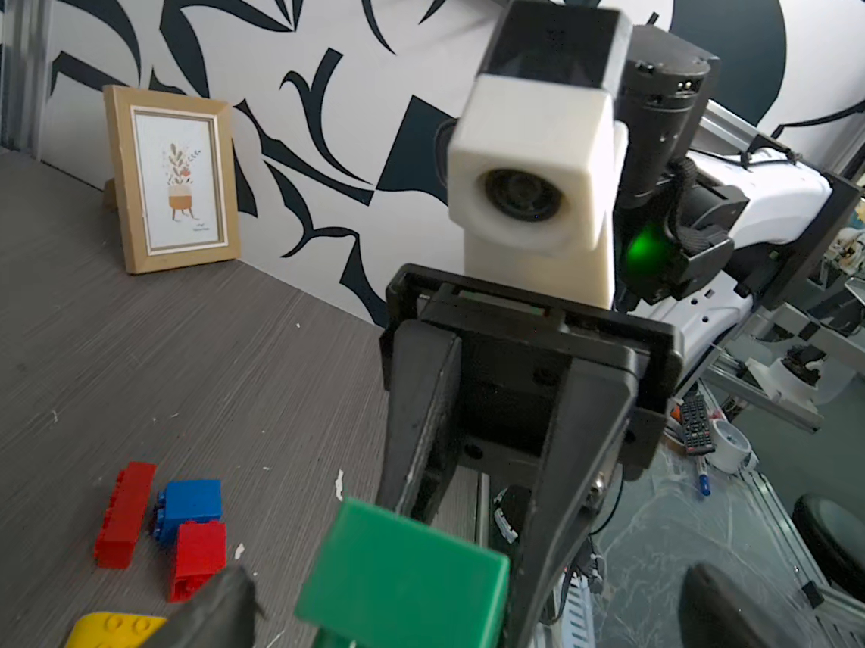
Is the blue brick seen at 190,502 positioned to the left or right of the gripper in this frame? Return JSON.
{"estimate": "left"}
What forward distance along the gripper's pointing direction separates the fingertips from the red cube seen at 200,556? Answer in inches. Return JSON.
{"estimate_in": 7.5}
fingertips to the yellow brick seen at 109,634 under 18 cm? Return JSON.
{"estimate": false}
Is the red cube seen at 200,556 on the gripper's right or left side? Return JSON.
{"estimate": "left"}
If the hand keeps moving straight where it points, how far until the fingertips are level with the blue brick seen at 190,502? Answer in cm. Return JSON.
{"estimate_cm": 22.5}
